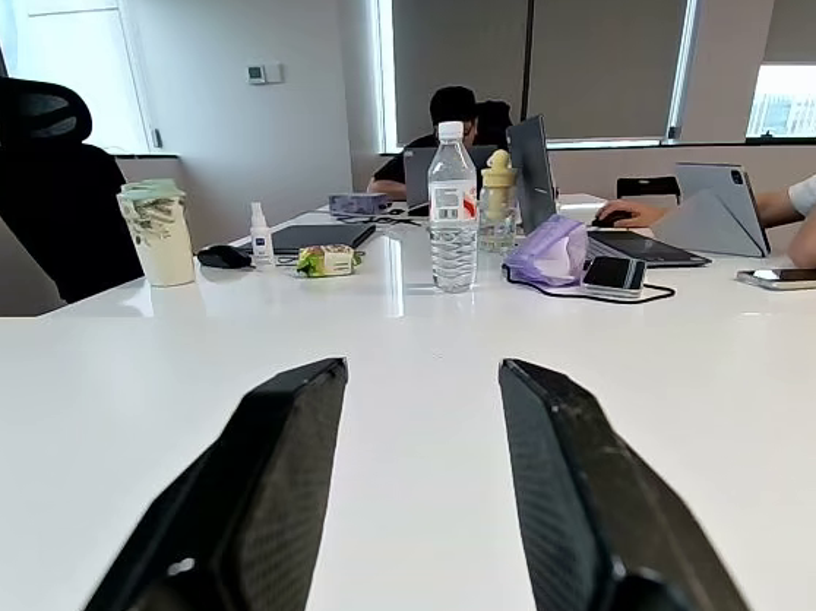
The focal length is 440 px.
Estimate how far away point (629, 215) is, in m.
1.031
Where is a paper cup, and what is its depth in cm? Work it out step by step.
Pixel: (158, 231)
Edge pixels: (148, 179), (163, 286)
Span in the image = sqrt((163 - 148)^2 + (286 - 179)^2) = 108 px
Actual span ≈ 15.5 cm
Depth = focal length * actual span / span in the image = 440 * 15.5 / 108 = 63.1 cm
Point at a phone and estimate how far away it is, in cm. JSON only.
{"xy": [787, 278], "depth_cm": 60.6}
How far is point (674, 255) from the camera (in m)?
0.768
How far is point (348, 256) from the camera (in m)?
0.729
